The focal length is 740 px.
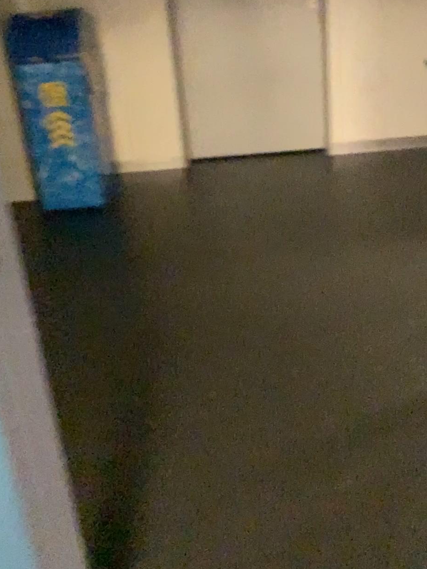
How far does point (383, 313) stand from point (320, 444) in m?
0.83

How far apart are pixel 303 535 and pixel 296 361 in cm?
82

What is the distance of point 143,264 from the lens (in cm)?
353

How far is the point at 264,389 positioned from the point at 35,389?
1.36 metres

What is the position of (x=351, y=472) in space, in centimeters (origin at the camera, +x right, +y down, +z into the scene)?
(39, 52, 211)

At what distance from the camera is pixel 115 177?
15.5 feet

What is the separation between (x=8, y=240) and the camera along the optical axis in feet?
3.77

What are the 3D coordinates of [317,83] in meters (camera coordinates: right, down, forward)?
(0.67, -1.29, 4.70)

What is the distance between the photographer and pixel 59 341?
2928mm

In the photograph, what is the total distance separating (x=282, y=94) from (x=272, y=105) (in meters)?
0.09

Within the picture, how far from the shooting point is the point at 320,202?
405 centimetres

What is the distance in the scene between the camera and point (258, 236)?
12.1ft

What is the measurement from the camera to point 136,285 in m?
3.33

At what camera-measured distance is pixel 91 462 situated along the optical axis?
2.24 metres

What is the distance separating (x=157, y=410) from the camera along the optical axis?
2.46 metres

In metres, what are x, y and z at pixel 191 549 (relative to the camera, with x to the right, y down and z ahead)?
(-0.05, 0.66, 1.91)

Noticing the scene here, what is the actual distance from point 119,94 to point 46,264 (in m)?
1.54
